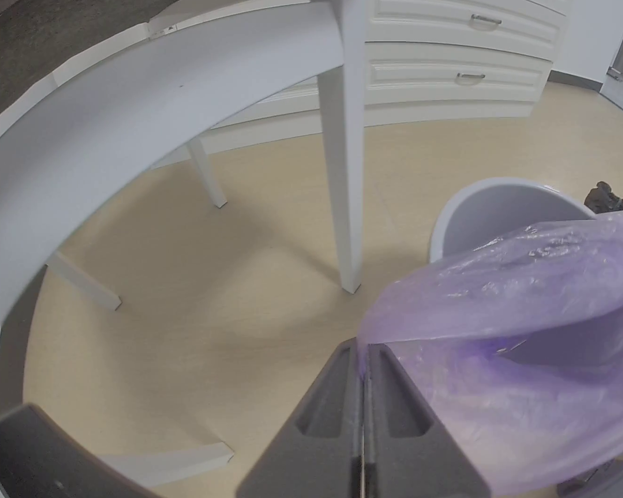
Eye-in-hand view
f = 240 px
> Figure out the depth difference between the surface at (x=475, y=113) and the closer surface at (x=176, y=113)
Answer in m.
approximately 0.58 m
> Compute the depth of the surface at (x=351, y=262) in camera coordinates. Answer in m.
approximately 0.31 m
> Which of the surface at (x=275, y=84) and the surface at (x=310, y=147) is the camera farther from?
the surface at (x=310, y=147)
